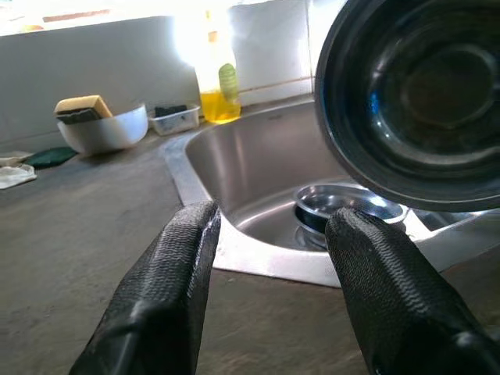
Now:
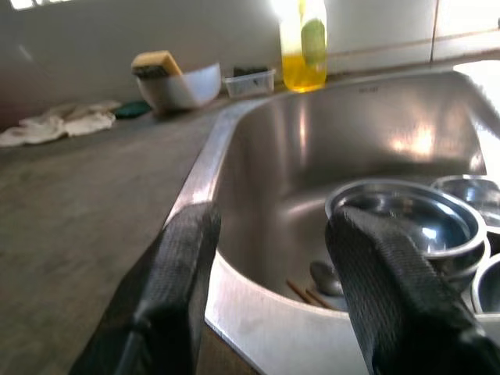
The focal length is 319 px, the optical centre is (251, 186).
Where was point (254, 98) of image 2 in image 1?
[183, 133]
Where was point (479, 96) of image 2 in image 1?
hidden
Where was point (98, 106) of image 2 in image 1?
[3, 159]
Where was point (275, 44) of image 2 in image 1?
[190, 86]
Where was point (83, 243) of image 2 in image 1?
[126, 270]
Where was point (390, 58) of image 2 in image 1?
[284, 91]
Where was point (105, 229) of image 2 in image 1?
[138, 254]
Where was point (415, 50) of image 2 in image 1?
[300, 84]
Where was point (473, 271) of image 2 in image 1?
hidden
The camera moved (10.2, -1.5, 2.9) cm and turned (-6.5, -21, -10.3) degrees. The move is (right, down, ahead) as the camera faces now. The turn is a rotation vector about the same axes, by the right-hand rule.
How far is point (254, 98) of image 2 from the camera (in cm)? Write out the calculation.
Same point in image 1: (183, 133)
Lens distortion: small
Without the rotation = (183, 133) rotated by (6.5, 21, 10.3) degrees = (315, 94)
Parallax in x = 315 - 254 = 61 px
Pixels from centre = 315 - 251 = 64 px
Depth = (focal length × move right - pixels from centre × move ahead) / parallax = (319 × 10.2 - 64 × 2.9) / 61 = (3253.8 - 185.6) / 61 = 3068.2 / 61 = 50.3 cm
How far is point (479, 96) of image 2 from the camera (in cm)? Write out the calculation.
Same point in image 1: hidden, so can't triangulate
Estimated depth ≈ 46.9 cm
